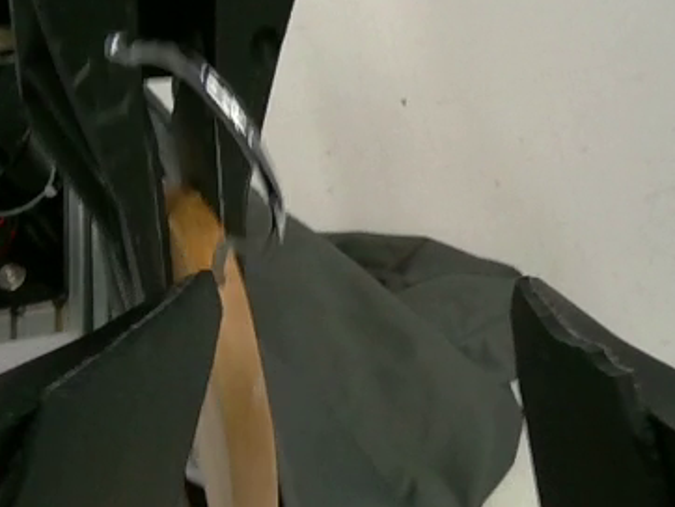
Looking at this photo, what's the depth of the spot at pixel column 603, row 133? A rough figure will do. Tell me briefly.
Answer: The spot at pixel column 603, row 133 sits 59cm from the camera.
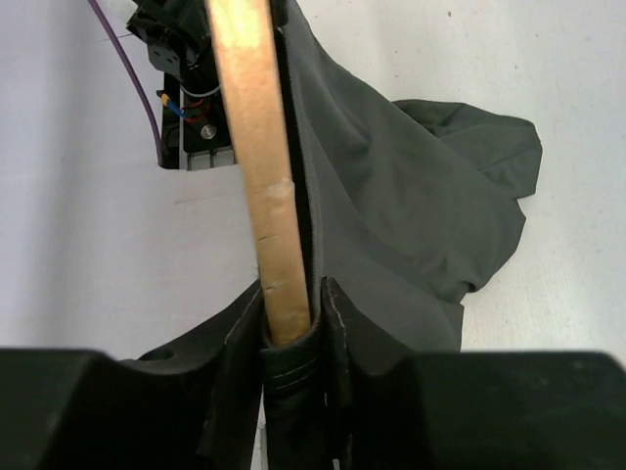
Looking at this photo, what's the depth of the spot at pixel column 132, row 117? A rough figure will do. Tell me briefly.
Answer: The spot at pixel column 132, row 117 sits 50cm from the camera.
